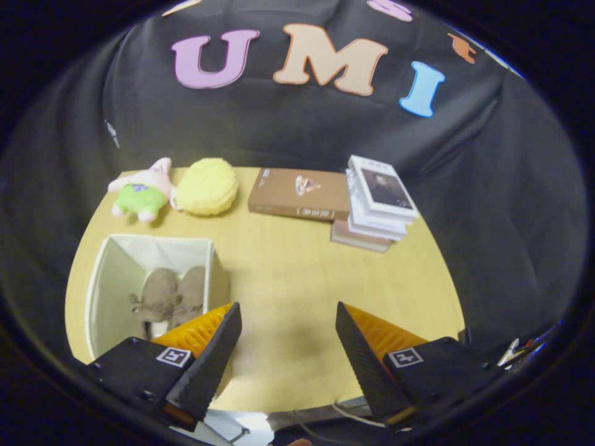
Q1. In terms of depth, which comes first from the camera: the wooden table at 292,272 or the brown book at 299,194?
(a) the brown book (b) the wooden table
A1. (b) the wooden table

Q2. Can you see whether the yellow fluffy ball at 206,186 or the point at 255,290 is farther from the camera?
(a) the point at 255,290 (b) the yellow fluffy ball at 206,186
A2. (b) the yellow fluffy ball at 206,186

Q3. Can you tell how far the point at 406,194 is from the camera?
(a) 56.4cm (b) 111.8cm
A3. (a) 56.4cm

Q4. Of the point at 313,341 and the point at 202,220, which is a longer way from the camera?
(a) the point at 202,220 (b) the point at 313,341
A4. (a) the point at 202,220

